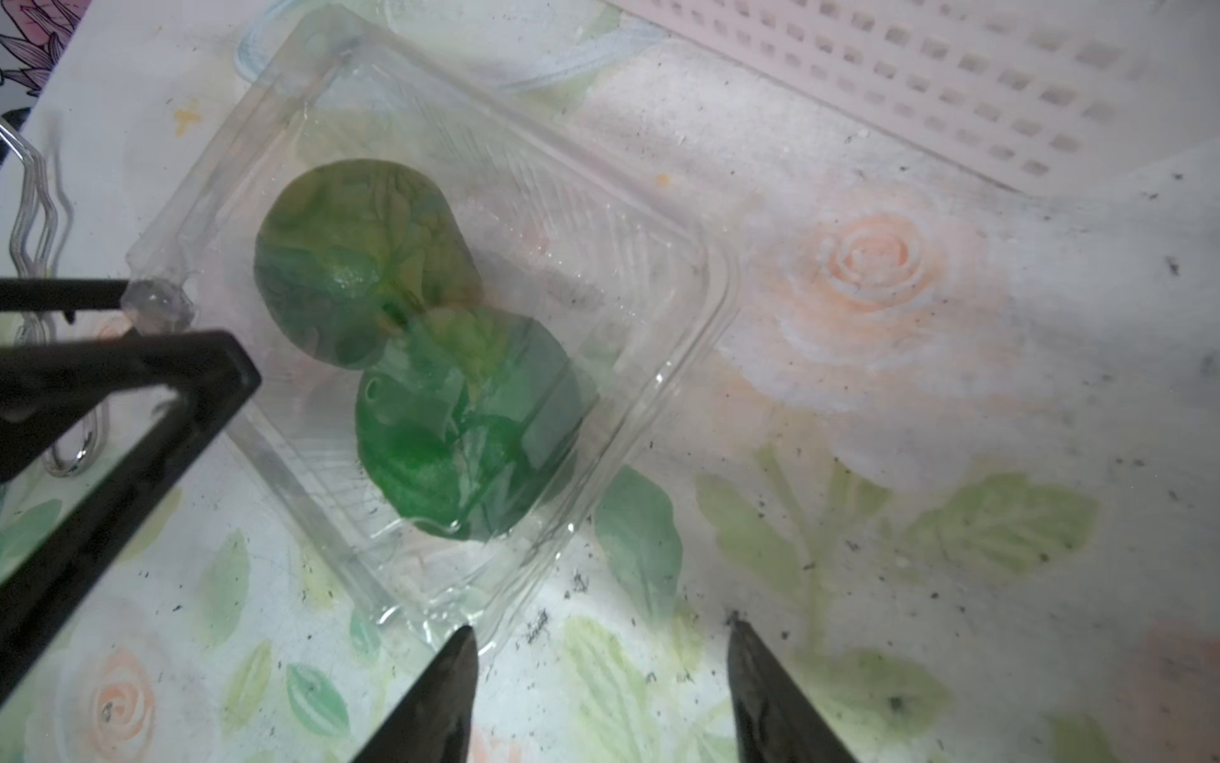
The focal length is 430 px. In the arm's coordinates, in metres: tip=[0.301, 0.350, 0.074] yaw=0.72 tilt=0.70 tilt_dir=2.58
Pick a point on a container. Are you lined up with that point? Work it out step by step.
Container: at (591, 258)
Where the gripper would land if it went straight down: (642, 582)
Offset right in the image ~ -0.020 m
Offset up in the image ~ 0.121 m
Image right, in the arm's axes = (cos(yaw), sin(yaw)) = (cos(0.72), sin(0.72)) = (0.752, 0.659)
Image up, in the arm's axes = (-sin(yaw), cos(yaw)) = (-0.659, 0.752)
Move = offset right * image right + offset up * image up = -0.020 * (0.752, 0.659) + 0.121 * (-0.659, 0.752) = (-0.095, 0.078) m
New position = tip + move = (0.301, 0.350) + (-0.095, 0.078) = (0.206, 0.428) m
Distance to move = sqrt((-0.095)**2 + 0.078**2) = 0.123 m
Lined up (within 0.02 m)? 0.123 >= 0.02, so no
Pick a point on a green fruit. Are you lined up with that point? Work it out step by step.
Green fruit: at (362, 255)
Where the gripper would land if it went straight down: (642, 582)
Offset right in the image ~ -0.083 m
Offset up in the image ~ 0.101 m
Image right, in the arm's axes = (cos(yaw), sin(yaw)) = (cos(0.72), sin(0.72)) = (0.752, 0.659)
Image up, in the arm's axes = (-sin(yaw), cos(yaw)) = (-0.659, 0.752)
Move = offset right * image right + offset up * image up = -0.083 * (0.752, 0.659) + 0.101 * (-0.659, 0.752) = (-0.129, 0.021) m
New position = tip + move = (0.301, 0.350) + (-0.129, 0.021) = (0.172, 0.371) m
Distance to move = sqrt((-0.129)**2 + 0.021**2) = 0.131 m
Lined up (within 0.02 m)? 0.131 >= 0.02, so no
